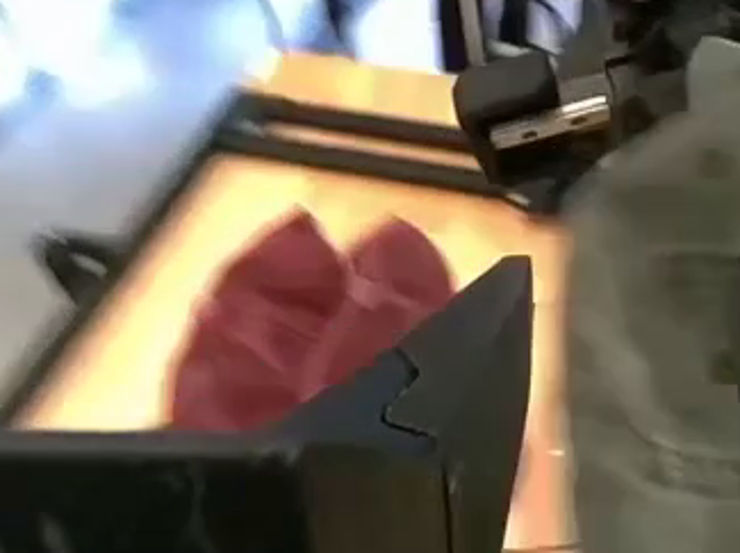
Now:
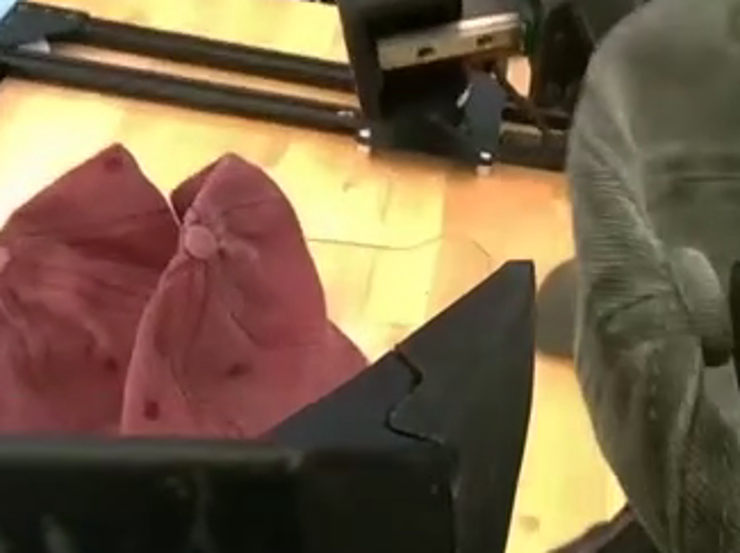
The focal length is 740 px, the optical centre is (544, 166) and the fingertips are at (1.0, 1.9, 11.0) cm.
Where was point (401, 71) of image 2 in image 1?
[511, 150]
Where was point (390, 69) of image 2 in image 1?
[501, 149]
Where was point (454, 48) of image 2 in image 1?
[552, 130]
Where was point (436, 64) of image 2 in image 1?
[540, 142]
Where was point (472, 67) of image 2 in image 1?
[578, 139]
